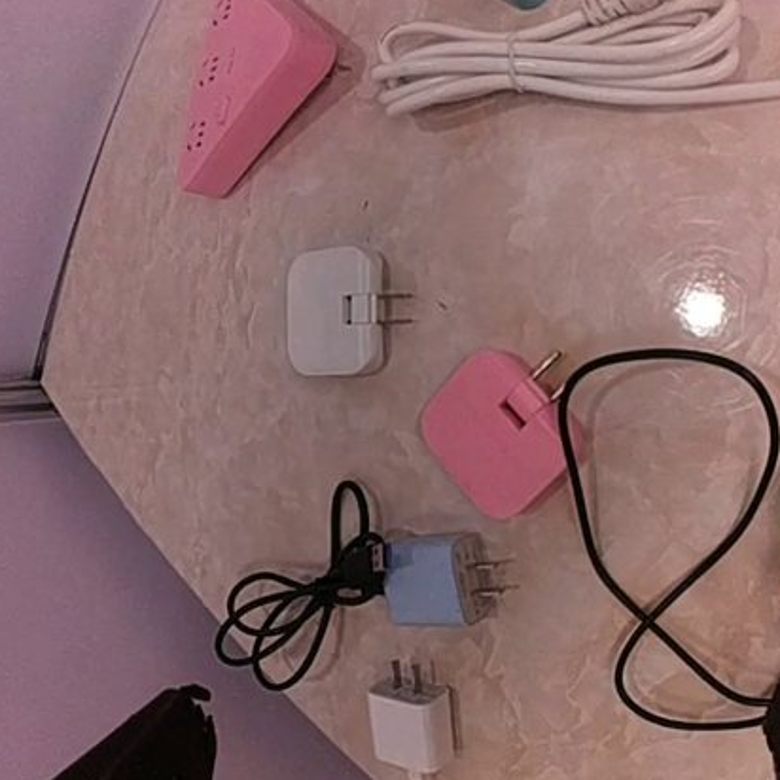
Input: If the pink adapter at pixel [489, 425] is dragged toward the white adapter at pixel [337, 305], which side of the pink adapter at pixel [489, 425] leads, left or right? Answer in JSON.
Output: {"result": "left"}
Input: If a scanner bar swept this photo starting at its right side, which would it pass over sooner, the pink adapter at pixel [489, 425] or the white adapter at pixel [337, 305]? Answer in JSON.
Output: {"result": "the pink adapter"}
